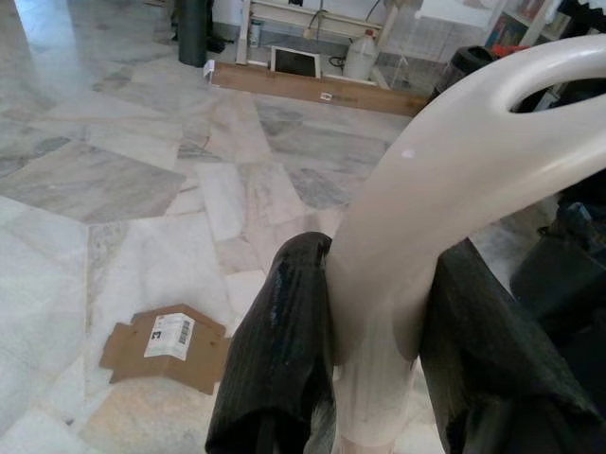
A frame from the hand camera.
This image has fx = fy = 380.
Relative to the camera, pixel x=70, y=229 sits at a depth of 0.96 m.
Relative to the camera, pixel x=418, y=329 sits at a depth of 0.08 m.
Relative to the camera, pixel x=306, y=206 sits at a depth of 1.21 m.
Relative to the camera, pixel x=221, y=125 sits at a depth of 1.44 m.
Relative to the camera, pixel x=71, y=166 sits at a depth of 1.11 m.
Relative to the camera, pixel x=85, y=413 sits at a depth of 0.68 m.
